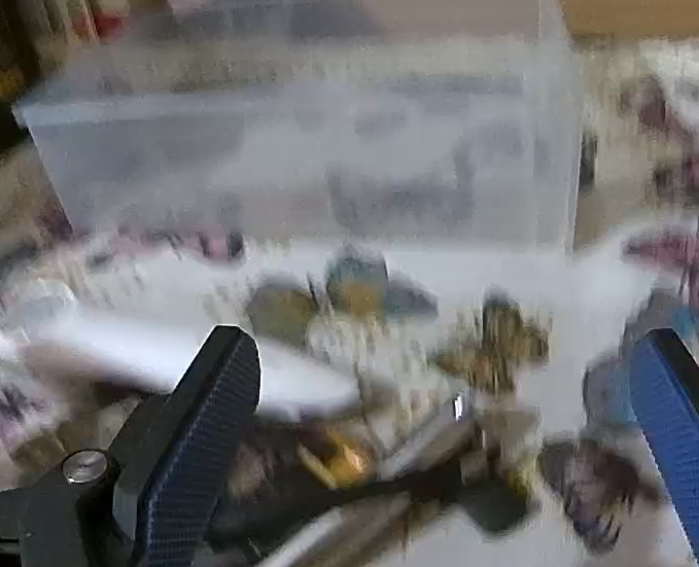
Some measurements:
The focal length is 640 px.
The depth of the silver tube @ 315,561 is 17 centimeters.
The front-to-back separation from point 153,498 back to point 462,247 is 19 centimeters.
The direct distance between the silver tube @ 315,561 and point 395,483 works out to 3 centimeters.
Ranking point 395,483 and point 612,179 by depth, the farther comes out as point 612,179.
Point 71,370 is at a depth of 22 centimeters.
The scene depth at point 600,114 is 33 centimeters.
Point 661,415 sits 9 centimeters from the camera.
